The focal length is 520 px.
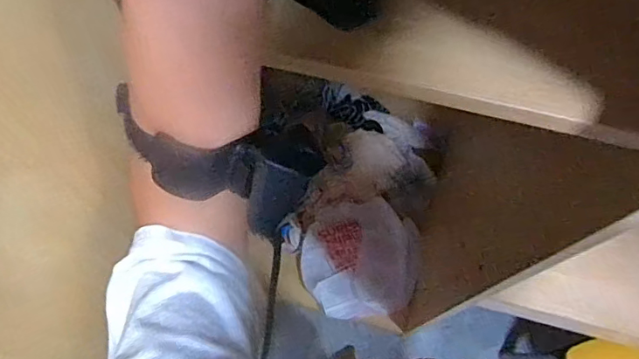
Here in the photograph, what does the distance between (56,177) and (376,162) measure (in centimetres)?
110.7

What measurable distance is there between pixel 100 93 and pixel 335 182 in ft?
3.50

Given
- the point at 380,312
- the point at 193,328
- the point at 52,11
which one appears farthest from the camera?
the point at 380,312

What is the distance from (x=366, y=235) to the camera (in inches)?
53.34

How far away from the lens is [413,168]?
53.49 inches

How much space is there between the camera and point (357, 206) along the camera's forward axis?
1.35m

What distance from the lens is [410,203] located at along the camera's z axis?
1.37 m

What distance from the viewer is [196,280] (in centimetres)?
30.2

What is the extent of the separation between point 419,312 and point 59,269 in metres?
1.14

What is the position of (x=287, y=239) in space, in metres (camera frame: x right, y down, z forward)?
(-0.087, 0.162, 1.394)

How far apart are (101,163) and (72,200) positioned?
0.03 meters

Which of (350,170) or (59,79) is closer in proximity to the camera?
(59,79)

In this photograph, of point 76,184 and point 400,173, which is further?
point 400,173

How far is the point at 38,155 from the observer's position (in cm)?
25.9

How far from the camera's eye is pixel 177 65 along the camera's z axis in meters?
0.23

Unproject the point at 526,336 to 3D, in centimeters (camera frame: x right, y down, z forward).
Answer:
(53.4, 40.6, 135.4)

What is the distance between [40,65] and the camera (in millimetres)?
243

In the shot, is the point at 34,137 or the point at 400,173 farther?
the point at 400,173

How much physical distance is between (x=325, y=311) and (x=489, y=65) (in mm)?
1093

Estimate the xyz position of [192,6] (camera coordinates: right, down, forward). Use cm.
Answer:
(-4.8, -6.5, 19.8)

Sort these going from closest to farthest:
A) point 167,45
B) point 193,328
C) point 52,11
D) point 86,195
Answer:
point 167,45, point 52,11, point 193,328, point 86,195

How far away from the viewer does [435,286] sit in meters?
1.33

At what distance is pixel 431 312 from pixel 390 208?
28.3cm
